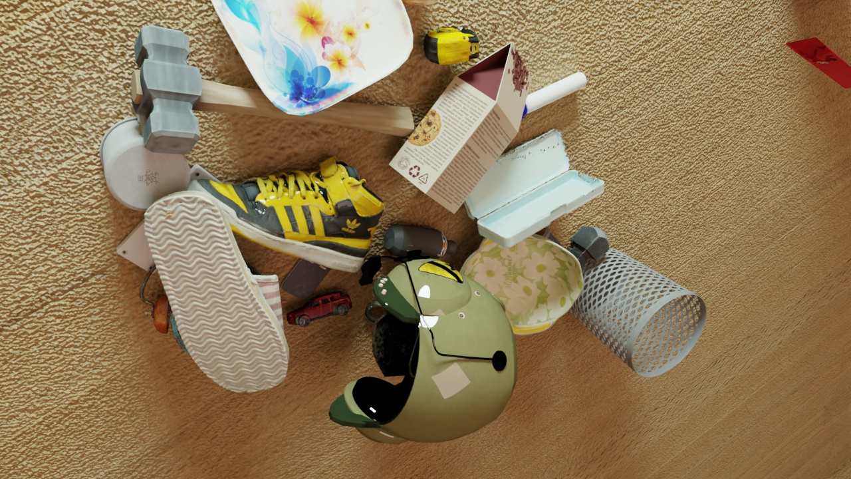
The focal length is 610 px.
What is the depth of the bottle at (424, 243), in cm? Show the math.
Edges: (383, 243), (457, 245)
True size across the view ≈ 10.5 cm
Size in the image = √((457 − 383)² + (245 − 243)²) = 74 px
Depth = focal length × true size / size in the image = 610 × 10.5 / 74 = 86.6 cm
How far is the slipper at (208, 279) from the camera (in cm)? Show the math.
Edges: (186, 191), (260, 390)
True size across the view ≈ 23.6 cm
Size in the image = √((260 − 186)² + (390 − 191)²) = 212 px
Depth = focal length × true size / size in the image = 610 × 23.6 / 212 = 67.9 cm
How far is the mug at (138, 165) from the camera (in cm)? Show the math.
Edges: (108, 129), (185, 189)
True size across the view ≈ 10.1 cm
Size in the image = √((185 − 108)² + (189 − 129)²) = 98 px
Depth = focal length × true size / size in the image = 610 × 10.1 / 98 = 62.9 cm
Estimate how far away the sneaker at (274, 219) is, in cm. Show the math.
Edges: (190, 170), (375, 230)
True size across the view ≈ 22.9 cm
Size in the image = √((375 − 190)² + (230 − 170)²) = 194 px
Depth = focal length × true size / size in the image = 610 × 22.9 / 194 = 72.0 cm
